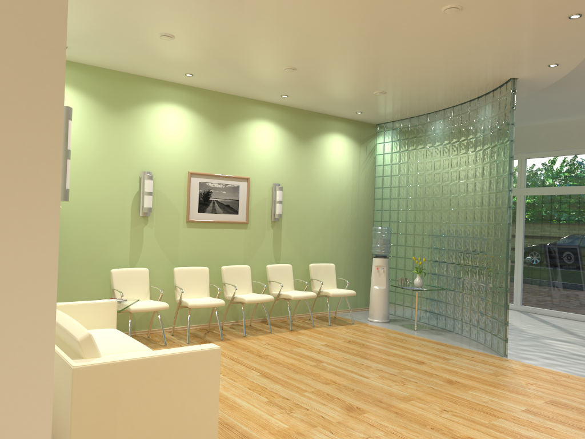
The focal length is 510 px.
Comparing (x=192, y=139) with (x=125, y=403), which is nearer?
(x=125, y=403)

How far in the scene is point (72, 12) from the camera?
459 centimetres

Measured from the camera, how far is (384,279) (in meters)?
8.02

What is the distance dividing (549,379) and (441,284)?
2615 mm

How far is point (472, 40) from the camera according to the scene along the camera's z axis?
4.91 metres

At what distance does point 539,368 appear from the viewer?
5.64 meters

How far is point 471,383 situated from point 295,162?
433 cm

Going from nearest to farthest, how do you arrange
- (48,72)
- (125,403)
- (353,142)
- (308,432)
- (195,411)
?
1. (48,72)
2. (125,403)
3. (195,411)
4. (308,432)
5. (353,142)

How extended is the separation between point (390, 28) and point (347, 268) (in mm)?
4850

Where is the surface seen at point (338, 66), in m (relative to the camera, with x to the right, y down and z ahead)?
(0.53, -1.77, 5.85)

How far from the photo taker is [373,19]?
14.8 ft

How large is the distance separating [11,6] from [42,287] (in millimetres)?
1154

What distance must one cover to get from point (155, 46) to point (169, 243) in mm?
2601

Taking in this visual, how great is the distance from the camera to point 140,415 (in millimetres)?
2830

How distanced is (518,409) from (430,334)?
2.90m

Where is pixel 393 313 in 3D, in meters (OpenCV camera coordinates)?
(1.73, 1.61, 8.66)

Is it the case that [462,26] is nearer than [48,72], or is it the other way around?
[48,72]

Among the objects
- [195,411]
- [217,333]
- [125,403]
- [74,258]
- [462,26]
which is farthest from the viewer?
[217,333]

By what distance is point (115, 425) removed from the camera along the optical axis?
2746 mm

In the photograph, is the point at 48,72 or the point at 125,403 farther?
the point at 125,403

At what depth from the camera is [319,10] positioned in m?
4.34

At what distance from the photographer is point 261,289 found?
7.72 metres

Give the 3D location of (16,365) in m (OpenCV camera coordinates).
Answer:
(-1.13, 0.60, 2.08)
